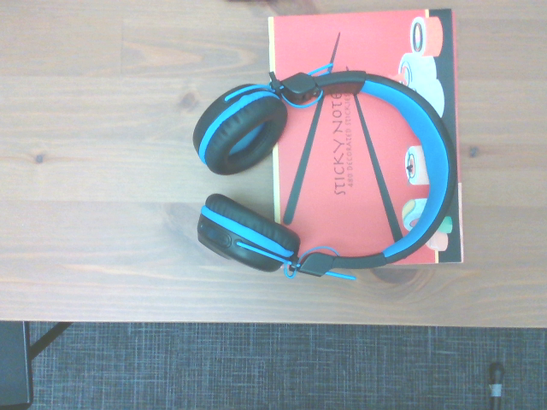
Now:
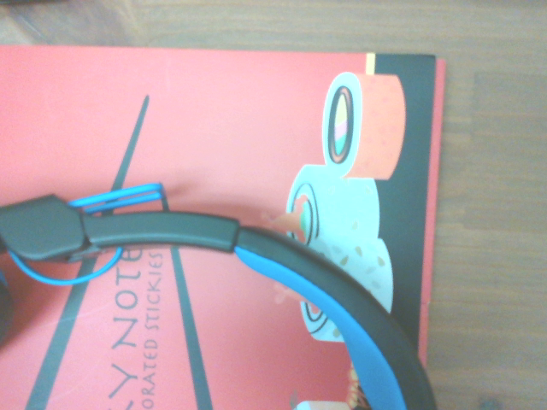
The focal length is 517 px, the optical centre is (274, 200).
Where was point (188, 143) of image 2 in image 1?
[356, 49]
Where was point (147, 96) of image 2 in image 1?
[339, 32]
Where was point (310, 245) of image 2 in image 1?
[409, 85]
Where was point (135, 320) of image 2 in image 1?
[341, 121]
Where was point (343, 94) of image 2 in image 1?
[417, 25]
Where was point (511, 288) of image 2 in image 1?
[490, 97]
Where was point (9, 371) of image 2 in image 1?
[292, 145]
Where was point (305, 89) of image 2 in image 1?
[401, 24]
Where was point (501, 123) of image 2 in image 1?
[480, 32]
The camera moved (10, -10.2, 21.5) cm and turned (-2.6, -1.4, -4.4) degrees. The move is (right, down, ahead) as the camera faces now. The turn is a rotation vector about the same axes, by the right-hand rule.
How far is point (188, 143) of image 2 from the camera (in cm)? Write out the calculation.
Same point in image 1: (356, 49)
Lens distortion: small
Corrected for the turn = (356, 49) rotated by (2.6, 1.4, 4.4) degrees = (383, 30)
Disparity in x = 383 - 188 = 195 px
Pixels from centre = 383 - 274 = 109 px
Depth = (focal length * move right - pixels from centre * move ahead) / disparity = (517 * 10 - 109 * 21.5) / 195 = (5170 - 2343.5) / 195 = 2826.5 / 195 = 14.5 cm
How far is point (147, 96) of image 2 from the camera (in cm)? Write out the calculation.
Same point in image 1: (339, 32)
Lens distortion: small
Corrected for the turn = (339, 32) rotated by (2.6, 1.4, 4.4) degrees = (367, 11)
Disparity in x = 367 - 147 = 220 px
Pixels from centre = 367 - 274 = 93 px
Depth = (focal length * move right - pixels from centre * move ahead) / disparity = (517 * 10 - 93 * 21.5) / 220 = (5170 - 1999.5) / 220 = 3170.5 / 220 = 14.4 cm
